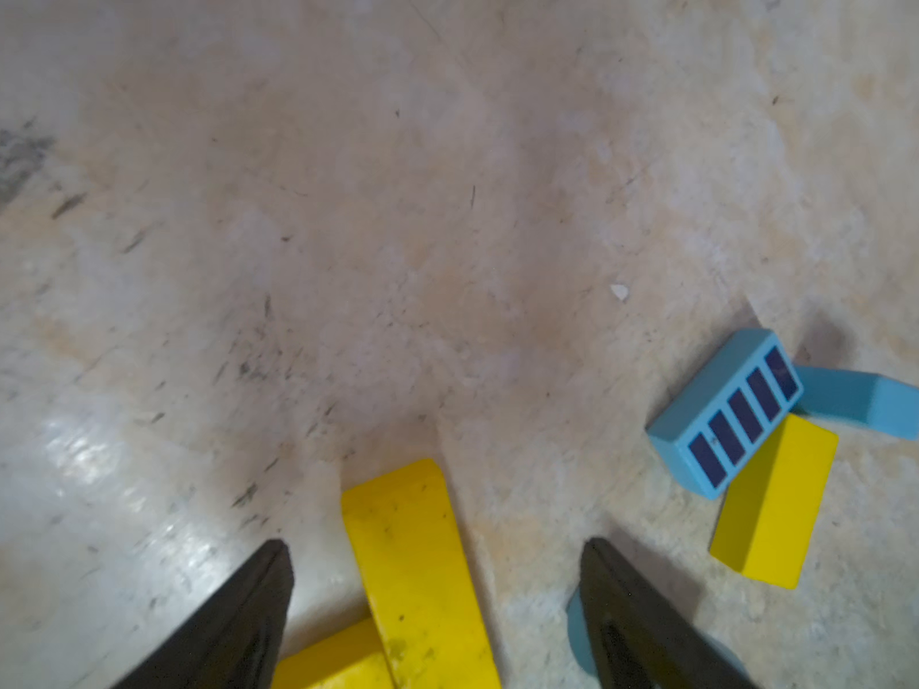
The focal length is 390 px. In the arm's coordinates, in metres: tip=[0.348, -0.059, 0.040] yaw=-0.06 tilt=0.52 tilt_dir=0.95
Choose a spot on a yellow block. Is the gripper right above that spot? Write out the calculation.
Yellow block: at (408, 512)
Going straight down, the gripper lands at: (417, 528)
Offset right in the image ≈ -0.002 m
Offset up in the image ≈ 0.004 m
Image right, in the arm's axes = (cos(yaw), sin(yaw)) = (cos(-0.06), sin(-0.06)) = (0.998, -0.060)
Image up, in the arm's axes = (-sin(yaw), cos(yaw)) = (0.060, 0.998)
Move = offset right × image right + offset up × image up = -0.002 × (0.998, -0.060) + 0.004 × (0.060, 0.998) = (-0.002, 0.004) m
Goal = tip + move = (0.348, -0.059) + (-0.002, 0.004) = (0.346, -0.055) m
Length of the move = √((-0.002)² + 0.004²) = 0.004 m
Lined up (within 0.02 m)? 0.004 < 0.02, so yes
